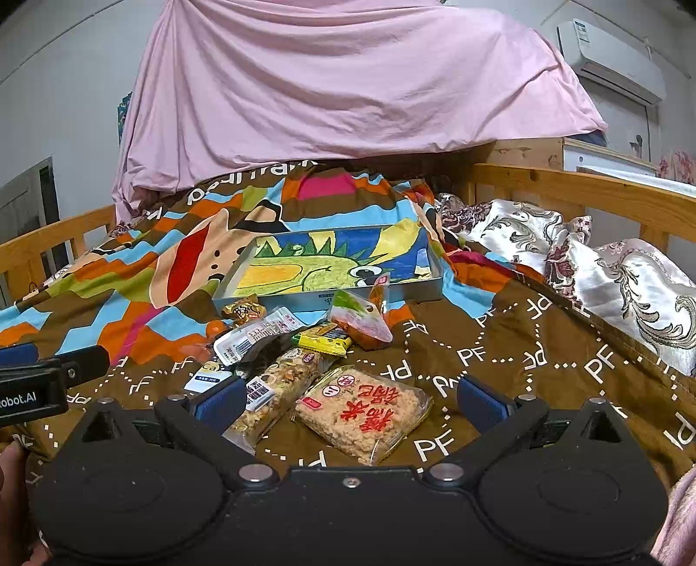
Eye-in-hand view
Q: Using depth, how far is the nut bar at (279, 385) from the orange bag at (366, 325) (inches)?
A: 4.6 inches
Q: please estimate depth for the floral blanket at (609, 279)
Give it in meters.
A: 0.273 meters
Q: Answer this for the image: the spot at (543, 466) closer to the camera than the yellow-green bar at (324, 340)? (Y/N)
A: Y
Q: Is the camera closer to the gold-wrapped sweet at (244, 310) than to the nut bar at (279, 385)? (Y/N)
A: N
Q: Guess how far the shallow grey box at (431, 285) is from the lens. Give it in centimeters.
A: 44.6 centimeters
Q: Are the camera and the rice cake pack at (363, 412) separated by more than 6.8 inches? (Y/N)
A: Y
